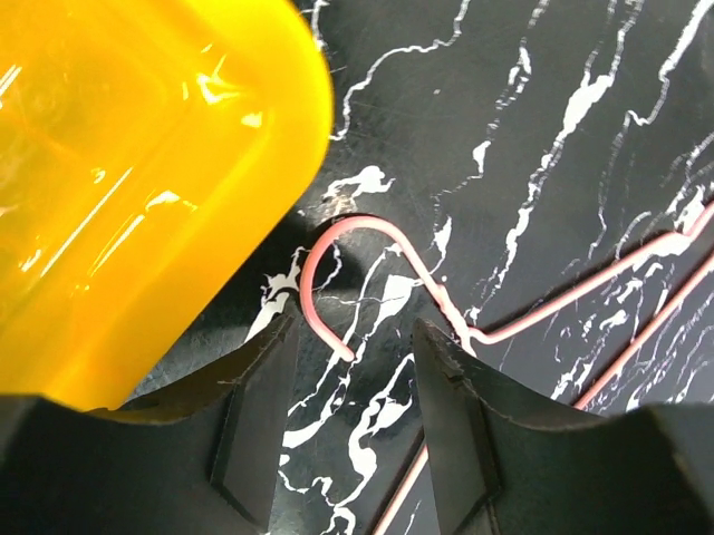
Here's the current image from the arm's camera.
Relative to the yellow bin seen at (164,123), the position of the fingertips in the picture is lower.
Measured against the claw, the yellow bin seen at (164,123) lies left.
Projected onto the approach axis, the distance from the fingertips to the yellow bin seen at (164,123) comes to 21 mm.
